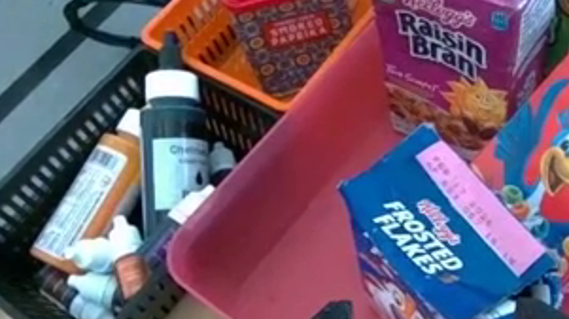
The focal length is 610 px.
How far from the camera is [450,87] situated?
0.29 m

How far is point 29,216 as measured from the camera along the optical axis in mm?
352

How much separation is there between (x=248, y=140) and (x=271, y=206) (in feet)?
0.17

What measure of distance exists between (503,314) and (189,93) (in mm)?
211

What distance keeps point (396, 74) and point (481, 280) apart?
5.99 inches

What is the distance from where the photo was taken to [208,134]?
352mm

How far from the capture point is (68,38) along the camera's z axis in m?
1.74

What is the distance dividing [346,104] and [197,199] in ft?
0.31

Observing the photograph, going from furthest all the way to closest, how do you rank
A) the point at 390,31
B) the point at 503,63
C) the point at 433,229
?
the point at 390,31
the point at 503,63
the point at 433,229

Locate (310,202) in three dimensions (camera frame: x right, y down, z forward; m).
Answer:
(0.016, 0.025, 0.347)

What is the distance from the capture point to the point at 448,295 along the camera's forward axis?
0.18 meters

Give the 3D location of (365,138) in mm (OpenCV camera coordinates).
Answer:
(48, -12, 358)

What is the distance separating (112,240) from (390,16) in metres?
0.18

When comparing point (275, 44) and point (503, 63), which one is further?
point (275, 44)

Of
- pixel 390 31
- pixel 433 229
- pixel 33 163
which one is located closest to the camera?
pixel 433 229

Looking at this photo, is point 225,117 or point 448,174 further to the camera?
point 225,117

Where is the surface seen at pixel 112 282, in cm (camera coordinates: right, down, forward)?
(-8.6, 6.3, 32.1)

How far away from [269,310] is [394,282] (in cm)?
12.3

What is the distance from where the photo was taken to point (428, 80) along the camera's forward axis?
301 millimetres

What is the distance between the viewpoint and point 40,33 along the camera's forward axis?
1.78 metres

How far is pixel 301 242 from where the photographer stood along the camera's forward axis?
337mm

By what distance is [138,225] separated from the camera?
1.131 ft

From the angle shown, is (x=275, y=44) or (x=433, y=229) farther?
(x=275, y=44)
